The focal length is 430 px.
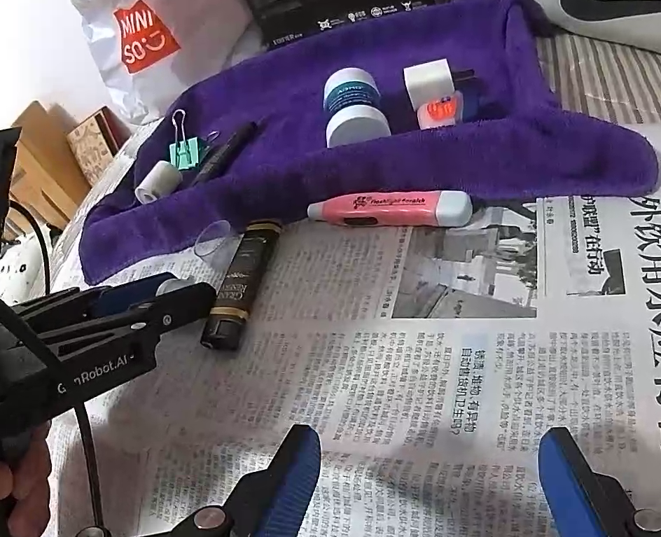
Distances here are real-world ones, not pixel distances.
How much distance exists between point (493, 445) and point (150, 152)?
1.218ft

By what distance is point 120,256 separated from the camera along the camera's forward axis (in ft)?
1.038

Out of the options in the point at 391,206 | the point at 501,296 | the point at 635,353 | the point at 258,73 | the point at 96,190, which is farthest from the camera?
the point at 96,190

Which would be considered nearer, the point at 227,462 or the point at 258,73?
the point at 227,462

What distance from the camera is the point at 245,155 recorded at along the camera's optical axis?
320 mm

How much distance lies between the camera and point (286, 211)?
24.4cm

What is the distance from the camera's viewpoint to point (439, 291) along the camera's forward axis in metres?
0.177

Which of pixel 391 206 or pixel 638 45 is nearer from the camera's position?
pixel 391 206

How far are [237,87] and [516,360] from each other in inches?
14.86

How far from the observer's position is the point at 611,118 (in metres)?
0.199

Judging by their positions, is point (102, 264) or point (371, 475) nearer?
point (371, 475)

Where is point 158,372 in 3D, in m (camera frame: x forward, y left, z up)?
(0.223, 0.099, -0.054)

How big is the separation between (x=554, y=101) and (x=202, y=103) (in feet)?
1.171

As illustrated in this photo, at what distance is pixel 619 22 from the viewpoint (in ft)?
0.735

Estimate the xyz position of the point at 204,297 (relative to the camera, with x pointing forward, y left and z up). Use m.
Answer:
(0.227, 0.069, -0.014)

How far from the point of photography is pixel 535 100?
17.4 centimetres

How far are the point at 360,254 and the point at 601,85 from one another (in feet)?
0.638

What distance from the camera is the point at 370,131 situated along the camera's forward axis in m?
0.226

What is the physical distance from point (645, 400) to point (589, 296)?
0.048 meters

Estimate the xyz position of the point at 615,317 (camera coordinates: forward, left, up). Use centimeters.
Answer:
(13.3, -10.4, -1.6)

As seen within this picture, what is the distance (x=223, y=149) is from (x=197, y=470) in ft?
0.778

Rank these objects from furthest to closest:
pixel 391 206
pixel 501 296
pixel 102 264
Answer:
pixel 102 264, pixel 391 206, pixel 501 296

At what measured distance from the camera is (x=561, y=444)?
89mm
